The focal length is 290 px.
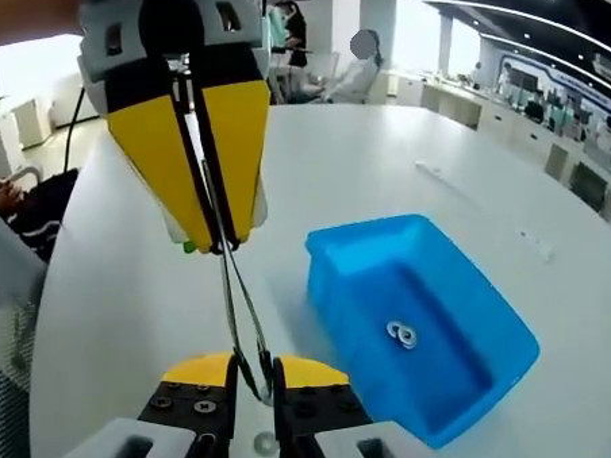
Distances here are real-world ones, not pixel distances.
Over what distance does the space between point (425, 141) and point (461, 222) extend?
36.1 centimetres

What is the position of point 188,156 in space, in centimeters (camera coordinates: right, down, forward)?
(-3.1, -2.0, 7.0)

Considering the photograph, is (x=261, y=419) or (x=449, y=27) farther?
(x=449, y=27)

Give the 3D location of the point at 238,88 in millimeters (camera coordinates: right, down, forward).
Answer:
(-19, -43, 78)

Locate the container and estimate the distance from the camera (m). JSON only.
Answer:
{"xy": [457, 357], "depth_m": 0.188}

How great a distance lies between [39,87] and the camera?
226.9 cm

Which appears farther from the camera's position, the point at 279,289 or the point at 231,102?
the point at 279,289

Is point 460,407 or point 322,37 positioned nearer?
point 460,407

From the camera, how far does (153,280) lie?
0.721 ft

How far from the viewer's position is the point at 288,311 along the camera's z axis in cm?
21.5

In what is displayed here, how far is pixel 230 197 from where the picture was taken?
2.92 inches

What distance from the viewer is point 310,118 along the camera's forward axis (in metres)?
0.681

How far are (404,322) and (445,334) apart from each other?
0.127 ft

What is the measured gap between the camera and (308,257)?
269mm

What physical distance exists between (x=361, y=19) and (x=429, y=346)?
4.281 m

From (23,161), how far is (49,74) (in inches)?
56.57

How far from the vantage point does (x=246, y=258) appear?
0.258m

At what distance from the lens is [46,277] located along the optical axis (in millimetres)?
192
